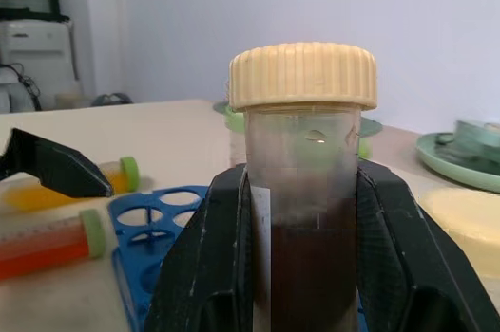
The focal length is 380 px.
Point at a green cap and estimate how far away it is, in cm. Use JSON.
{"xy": [89, 216], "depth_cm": 25.9}
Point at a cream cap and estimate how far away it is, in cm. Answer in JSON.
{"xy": [302, 71], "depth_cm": 7.3}
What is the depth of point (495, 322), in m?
0.057
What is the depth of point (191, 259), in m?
0.064
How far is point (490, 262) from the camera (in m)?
0.097
